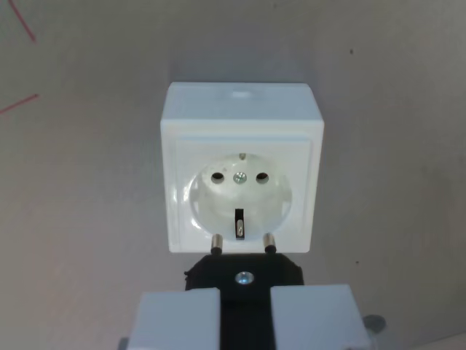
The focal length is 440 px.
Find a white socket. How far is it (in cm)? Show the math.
Location: (242, 142)
Edge pixels: (164, 167), (318, 167)
Apparent span = 318 - 164 = 154 px
Physical span ≈ 5.8 cm
Distance = focal length × physical span / apparent span = 440 × 5.8 / 154 = 16.6 cm
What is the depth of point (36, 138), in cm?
21.2
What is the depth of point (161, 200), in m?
0.23
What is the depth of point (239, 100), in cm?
17.7
